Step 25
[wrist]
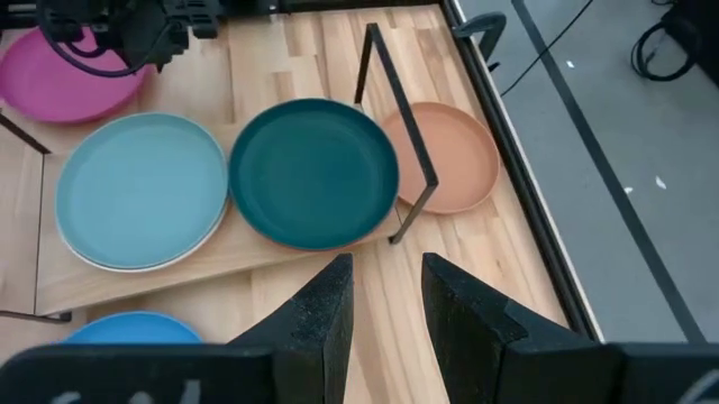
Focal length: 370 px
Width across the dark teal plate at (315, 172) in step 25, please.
about 7.5 inches
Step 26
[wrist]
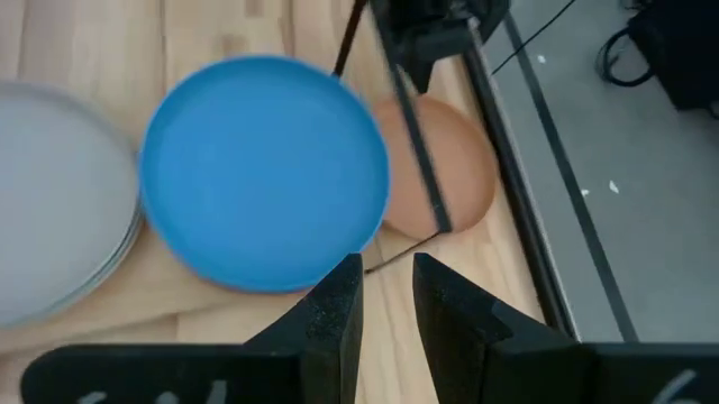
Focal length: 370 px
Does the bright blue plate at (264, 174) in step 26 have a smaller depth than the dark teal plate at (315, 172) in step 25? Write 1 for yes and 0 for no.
1
